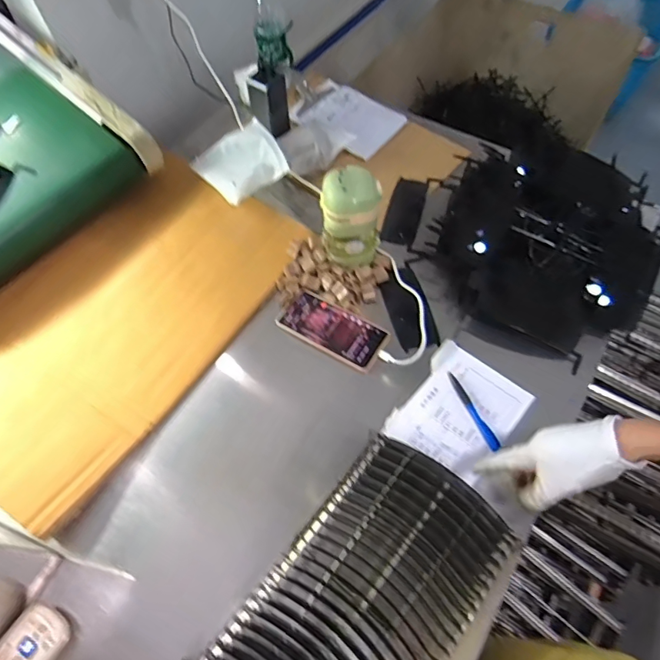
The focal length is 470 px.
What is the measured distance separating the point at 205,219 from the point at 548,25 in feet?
5.31

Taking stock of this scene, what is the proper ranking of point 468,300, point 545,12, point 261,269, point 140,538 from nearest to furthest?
point 140,538, point 468,300, point 261,269, point 545,12

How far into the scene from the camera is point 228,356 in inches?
27.61

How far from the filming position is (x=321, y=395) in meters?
0.67

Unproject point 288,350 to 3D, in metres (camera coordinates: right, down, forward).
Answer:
(-0.062, 0.030, 0.701)

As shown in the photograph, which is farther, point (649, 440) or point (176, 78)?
point (176, 78)

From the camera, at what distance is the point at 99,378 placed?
2.173 feet

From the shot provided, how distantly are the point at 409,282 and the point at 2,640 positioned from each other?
672 millimetres

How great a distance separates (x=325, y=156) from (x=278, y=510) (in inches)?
23.69

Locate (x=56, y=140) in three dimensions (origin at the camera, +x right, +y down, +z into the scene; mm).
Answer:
(-435, -302, 749)

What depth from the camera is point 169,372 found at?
708 millimetres

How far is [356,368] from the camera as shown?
2.211ft

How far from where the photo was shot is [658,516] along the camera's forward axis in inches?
30.03

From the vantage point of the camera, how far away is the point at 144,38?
99.0 centimetres

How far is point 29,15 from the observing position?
2.738 ft

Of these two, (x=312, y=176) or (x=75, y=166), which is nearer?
(x=75, y=166)

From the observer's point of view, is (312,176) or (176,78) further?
(176,78)

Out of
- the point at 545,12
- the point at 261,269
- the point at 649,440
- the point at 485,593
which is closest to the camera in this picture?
the point at 649,440

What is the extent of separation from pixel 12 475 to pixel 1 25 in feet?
2.53

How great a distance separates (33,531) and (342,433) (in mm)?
393

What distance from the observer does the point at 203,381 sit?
2.255ft

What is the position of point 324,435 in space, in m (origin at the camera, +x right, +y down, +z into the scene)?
(-0.008, 0.147, 0.659)

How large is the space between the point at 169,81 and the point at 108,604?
102.9cm
